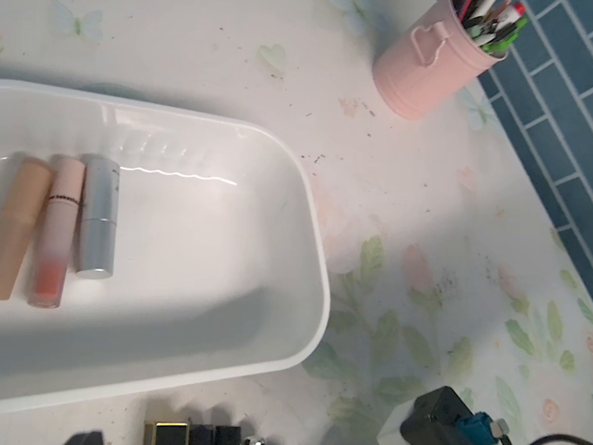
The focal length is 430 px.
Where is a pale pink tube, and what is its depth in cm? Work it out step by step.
Position in the image: (53, 251)
Edge pixels: (42, 307), (72, 158)
Apparent size = sqrt((72 - 42)^2 + (307 - 158)^2) = 152 px
Real size ≈ 9.3 cm
Depth = focal length * real size / apparent size = 430 * 9.3 / 152 = 26.3 cm
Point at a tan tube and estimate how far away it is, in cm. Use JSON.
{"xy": [32, 182], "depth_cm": 27.2}
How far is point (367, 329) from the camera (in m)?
0.386
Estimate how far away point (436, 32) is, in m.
0.456
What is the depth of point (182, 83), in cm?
37.9
